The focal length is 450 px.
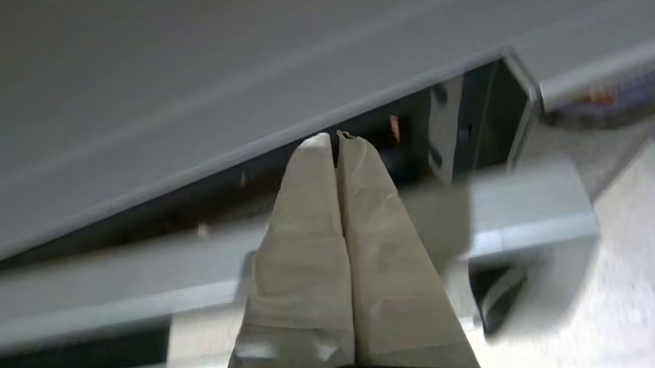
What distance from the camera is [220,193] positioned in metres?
0.225

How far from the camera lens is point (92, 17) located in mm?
292

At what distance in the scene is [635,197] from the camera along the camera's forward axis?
426 mm

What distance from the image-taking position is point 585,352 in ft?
1.287

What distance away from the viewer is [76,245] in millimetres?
227

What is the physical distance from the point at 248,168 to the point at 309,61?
6.3cm

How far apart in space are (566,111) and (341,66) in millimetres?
103

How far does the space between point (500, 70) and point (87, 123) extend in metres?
0.223

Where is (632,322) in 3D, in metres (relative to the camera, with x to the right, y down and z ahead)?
(0.252, 0.115, 0.393)

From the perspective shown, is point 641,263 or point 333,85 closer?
point 333,85

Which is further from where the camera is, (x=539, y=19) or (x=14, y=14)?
(x=14, y=14)

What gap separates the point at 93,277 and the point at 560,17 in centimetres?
24.7

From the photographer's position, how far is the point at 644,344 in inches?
15.17

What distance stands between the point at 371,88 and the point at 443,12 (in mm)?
51

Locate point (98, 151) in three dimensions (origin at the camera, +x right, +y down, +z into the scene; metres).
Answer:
(-0.128, -0.018, 0.240)

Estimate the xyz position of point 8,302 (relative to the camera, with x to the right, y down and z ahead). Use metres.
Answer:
(-0.166, 0.062, 0.220)

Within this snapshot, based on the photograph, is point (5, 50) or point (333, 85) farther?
point (5, 50)

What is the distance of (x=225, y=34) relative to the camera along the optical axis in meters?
0.250

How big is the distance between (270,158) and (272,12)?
0.300 feet

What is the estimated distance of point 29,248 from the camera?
227 millimetres

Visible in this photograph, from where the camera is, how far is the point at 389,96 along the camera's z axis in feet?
0.684
